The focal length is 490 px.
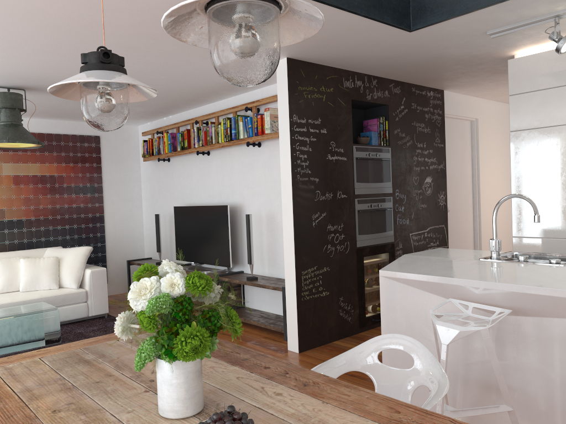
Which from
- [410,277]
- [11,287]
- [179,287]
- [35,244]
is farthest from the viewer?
[35,244]

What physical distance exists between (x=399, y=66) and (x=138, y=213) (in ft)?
15.1

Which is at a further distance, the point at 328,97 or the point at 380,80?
the point at 380,80

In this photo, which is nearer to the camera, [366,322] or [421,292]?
[421,292]

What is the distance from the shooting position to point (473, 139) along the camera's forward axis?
632cm

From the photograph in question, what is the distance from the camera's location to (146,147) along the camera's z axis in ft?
22.6

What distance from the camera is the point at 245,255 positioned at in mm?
5595

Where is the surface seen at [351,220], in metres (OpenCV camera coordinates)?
(0.65, 0.08, 4.63)

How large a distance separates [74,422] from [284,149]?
308 cm

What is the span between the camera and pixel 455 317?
2.48 m

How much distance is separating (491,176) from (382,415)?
229 inches

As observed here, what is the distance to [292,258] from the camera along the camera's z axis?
4187 mm

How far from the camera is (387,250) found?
497 centimetres

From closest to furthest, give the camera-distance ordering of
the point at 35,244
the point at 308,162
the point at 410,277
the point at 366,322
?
the point at 410,277 < the point at 308,162 < the point at 366,322 < the point at 35,244

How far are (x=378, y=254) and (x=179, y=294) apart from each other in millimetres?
3759

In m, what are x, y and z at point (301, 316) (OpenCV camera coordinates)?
(0.16, 0.89, 4.20)

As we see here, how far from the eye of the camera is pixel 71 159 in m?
6.80

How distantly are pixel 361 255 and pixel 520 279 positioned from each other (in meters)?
2.28

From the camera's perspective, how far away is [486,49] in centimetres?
412

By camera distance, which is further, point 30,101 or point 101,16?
point 30,101

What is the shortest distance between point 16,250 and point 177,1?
4801 millimetres

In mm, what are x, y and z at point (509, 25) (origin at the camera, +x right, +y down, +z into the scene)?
(1622, -1341, 3512)

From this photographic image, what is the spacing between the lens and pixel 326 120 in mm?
4413
